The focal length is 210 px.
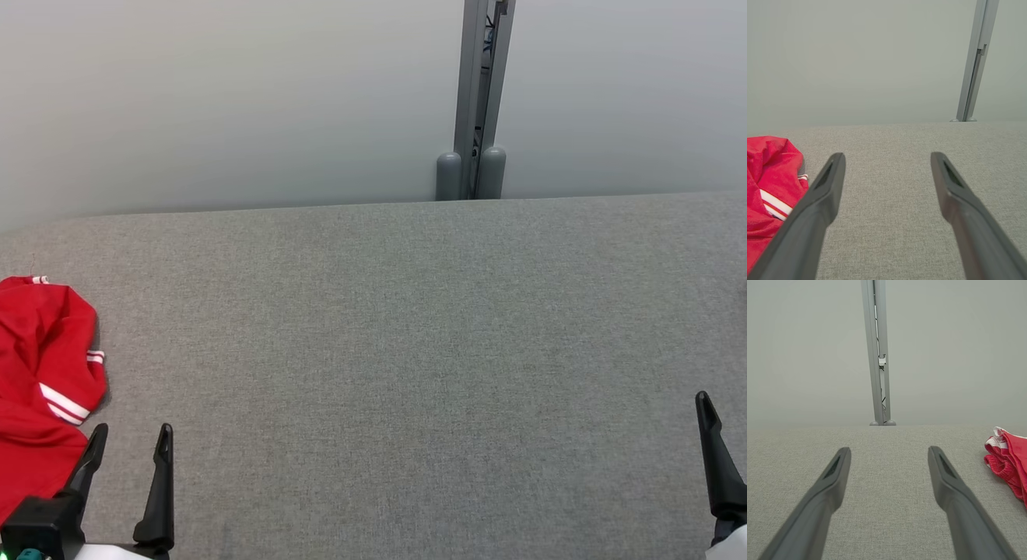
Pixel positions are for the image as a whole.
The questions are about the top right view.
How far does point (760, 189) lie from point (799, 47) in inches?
21.56

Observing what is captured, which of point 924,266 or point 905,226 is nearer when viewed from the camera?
point 924,266

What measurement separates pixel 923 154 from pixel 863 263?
208 millimetres

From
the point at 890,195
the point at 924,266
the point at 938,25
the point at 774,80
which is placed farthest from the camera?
the point at 774,80

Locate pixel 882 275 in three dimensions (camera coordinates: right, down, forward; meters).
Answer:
(-0.004, 0.133, 0.207)

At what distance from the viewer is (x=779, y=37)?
65.7 centimetres

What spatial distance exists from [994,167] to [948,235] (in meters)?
0.158

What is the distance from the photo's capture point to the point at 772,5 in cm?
61.4

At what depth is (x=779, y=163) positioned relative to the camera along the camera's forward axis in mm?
306

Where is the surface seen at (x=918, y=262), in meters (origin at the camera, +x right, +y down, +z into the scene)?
(0.033, 0.126, 0.215)

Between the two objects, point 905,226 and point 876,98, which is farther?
point 876,98

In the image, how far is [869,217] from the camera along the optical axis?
0.859ft

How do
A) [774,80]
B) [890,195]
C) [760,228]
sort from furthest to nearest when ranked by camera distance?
[774,80]
[890,195]
[760,228]

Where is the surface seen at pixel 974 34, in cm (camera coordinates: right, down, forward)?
(27.9, -33.7, 67.6)

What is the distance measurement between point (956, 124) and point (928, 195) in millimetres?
252

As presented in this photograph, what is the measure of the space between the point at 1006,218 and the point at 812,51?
0.684 meters

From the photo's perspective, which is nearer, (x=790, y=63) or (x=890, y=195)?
(x=890, y=195)

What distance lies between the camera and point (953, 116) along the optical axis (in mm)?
817

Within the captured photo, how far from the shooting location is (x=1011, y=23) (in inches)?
26.15

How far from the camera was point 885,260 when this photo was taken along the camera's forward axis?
0.218m

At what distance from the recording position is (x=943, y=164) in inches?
3.76

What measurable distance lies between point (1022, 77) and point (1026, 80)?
0.022 meters

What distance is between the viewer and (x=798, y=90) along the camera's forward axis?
29.26 inches
